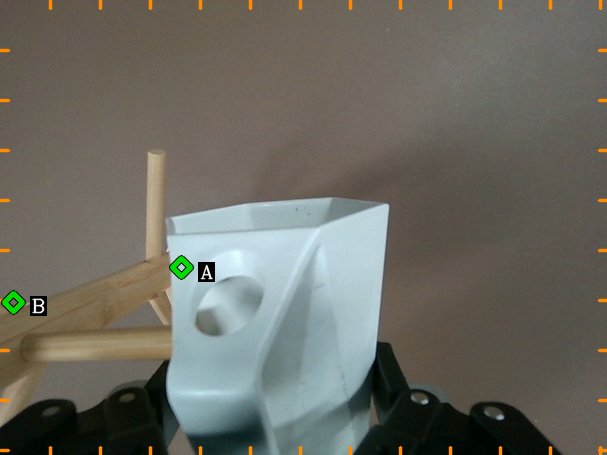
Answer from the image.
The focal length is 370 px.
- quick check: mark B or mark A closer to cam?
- mark A
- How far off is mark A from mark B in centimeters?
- ~40.8 cm
